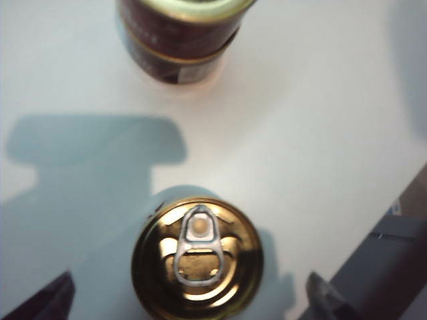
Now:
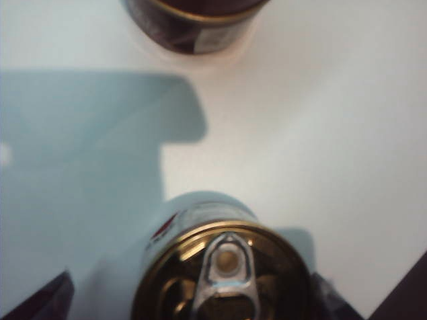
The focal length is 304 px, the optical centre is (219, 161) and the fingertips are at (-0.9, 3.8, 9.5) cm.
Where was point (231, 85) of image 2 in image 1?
[207, 106]
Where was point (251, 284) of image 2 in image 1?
[217, 242]
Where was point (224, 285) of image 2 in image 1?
[198, 243]
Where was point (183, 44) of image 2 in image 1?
[170, 76]
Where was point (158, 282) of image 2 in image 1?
[150, 241]
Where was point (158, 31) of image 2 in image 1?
[151, 67]
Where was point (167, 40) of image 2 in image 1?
[158, 74]
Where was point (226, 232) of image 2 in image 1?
[199, 205]
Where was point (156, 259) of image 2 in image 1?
[149, 224]
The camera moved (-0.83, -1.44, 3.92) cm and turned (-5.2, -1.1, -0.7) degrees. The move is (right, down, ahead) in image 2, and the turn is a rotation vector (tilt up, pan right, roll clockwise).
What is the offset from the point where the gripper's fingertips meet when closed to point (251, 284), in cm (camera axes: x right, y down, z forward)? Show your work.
In image 1: (217, 242)
Lens distortion: small
Without the rotation = (217, 242) rotated by (5.2, 1.1, 0.7) degrees = (222, 213)
Shift in y = 213 - 284 = -71 px
Pixels from centre = 213 - 161 = 52 px
Depth = (focal length · move down - pixels from centre · move ahead) / shift = (304 · (-1.44) - 52 · 3.92) / (-71) = (-437.76 - 203.84) / (-71) = -641.6 / (-71) = 9.0 cm
Right of the camera = (x - centre x) · depth / focal length = (251 - 219) · 9.0 / 304 = 0.9 cm
Down from the camera = (y - centre y) · depth / focal length = (284 - 161) · 9.0 / 304 = 3.6 cm
Offset = (right, down, depth) - fingertips = (0.9, 3.6, 9.0) - (-0.9, 3.8, 9.5) = (1.8, -0.2, -0.5) cm
Would the fingertips close on that exact spot? yes
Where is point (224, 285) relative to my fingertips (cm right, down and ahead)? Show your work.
In image 1: (198, 243)
Lens distortion: small
Without the rotation = (198, 243) rotated by (5.2, 1.1, 0.7) degrees = (203, 214)
Shift in y = 214 - 285 = -71 px
Pixels from centre = 214 - 161 = 53 px
Depth = (focal length · move down - pixels from centre · move ahead) / shift = (304 · (-1.44) - 53 · 3.92) / (-71) = (-437.76 - 207.76) / (-71) = -645.52 / (-71) = 9.1 cm
Right of the camera = (x - centre x) · depth / focal length = (224 - 219) · 9.1 / 304 = 0.1 cm
Down from the camera = (y - centre y) · depth / focal length = (285 - 161) · 9.1 / 304 = 3.7 cm
Offset = (right, down, depth) - fingertips = (0.1, 3.7, 9.1) - (-0.9, 3.8, 9.5) = (1.0, -0.1, -0.4) cm
Would the fingertips close on that exact spot? yes
